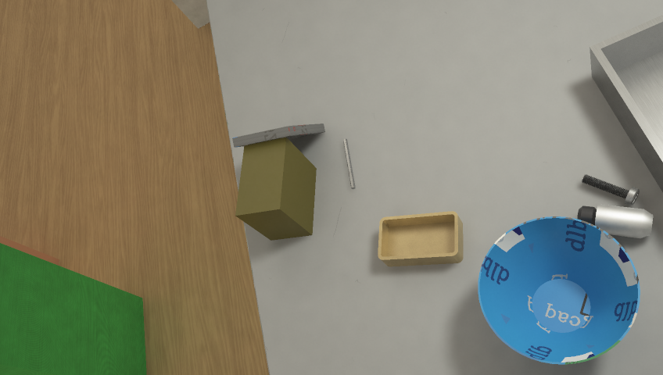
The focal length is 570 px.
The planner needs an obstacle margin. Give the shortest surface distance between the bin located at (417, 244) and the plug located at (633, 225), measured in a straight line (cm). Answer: 10
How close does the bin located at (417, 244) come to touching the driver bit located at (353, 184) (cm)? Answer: 6
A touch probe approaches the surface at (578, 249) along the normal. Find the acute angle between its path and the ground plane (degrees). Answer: 31
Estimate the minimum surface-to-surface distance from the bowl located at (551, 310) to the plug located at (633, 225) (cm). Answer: 3
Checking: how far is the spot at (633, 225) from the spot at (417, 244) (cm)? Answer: 18
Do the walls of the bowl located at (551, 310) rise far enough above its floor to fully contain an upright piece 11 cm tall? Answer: No.
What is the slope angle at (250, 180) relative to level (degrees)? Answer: 0
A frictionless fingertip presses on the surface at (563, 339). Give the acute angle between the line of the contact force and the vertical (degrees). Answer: 55
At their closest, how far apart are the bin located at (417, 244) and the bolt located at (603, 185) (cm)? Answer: 11
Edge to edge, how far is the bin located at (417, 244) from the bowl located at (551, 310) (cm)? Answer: 5
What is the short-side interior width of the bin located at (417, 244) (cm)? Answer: 4
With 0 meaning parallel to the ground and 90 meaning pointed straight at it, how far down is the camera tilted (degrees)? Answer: 54
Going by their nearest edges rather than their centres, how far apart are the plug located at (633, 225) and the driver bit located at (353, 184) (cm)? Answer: 22
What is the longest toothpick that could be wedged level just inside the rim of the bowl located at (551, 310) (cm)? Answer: 11
